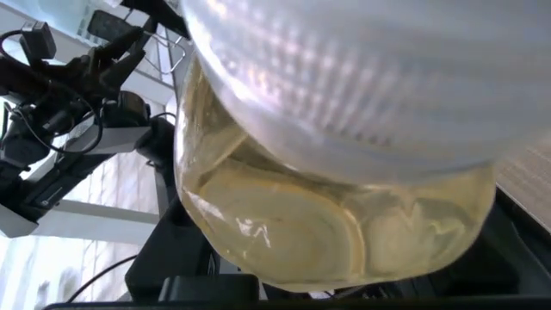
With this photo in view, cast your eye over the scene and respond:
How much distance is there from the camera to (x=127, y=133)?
1.943 feet

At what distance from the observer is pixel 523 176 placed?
27.8 cm

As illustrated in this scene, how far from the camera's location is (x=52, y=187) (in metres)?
0.566

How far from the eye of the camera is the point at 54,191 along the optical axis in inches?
22.45

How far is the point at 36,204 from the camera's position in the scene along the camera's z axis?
22.47 inches
